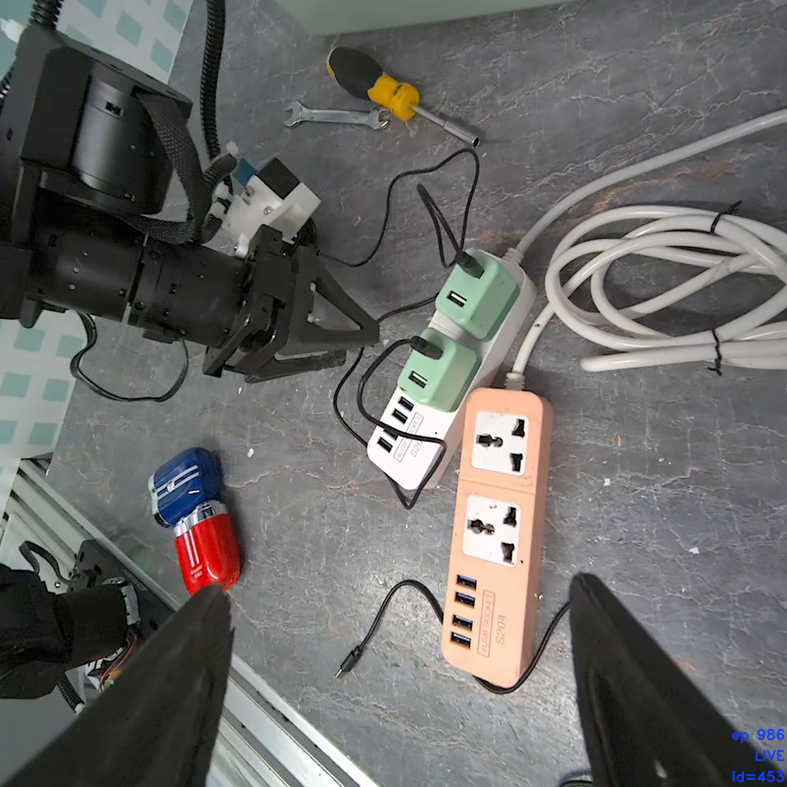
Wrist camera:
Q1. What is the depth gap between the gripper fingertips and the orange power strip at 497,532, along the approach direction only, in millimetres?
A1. 145

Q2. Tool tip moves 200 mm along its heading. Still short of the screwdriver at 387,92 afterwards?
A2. Yes

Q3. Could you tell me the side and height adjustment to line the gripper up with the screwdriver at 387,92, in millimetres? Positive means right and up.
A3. [-9, 103]

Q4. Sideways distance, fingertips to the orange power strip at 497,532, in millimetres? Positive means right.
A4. 61

